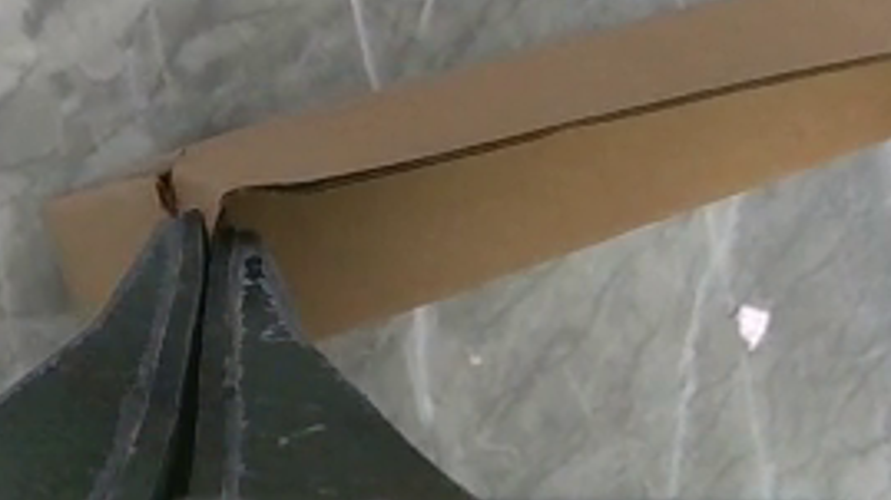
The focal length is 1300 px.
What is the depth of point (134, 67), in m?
0.24
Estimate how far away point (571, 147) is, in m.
0.18
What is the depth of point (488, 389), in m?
0.26
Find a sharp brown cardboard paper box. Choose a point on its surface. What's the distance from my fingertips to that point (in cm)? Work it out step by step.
Where the fingertips would meet: pixel (218, 252), depth ≈ 14.9 cm
Sharp brown cardboard paper box: pixel (395, 197), depth ≈ 16.5 cm
Forward = object depth - fingertip depth = 16.5 - 14.9 = 1.6 cm
Right of the fingertips ≈ 2.2 cm
Down from the fingertips ≈ -0.5 cm
Distance = sqrt(forward^2 + right^2 + down^2) = sqrt(1.6^2 + 2.2^2 + (-0.5)^2) = 2.8 cm
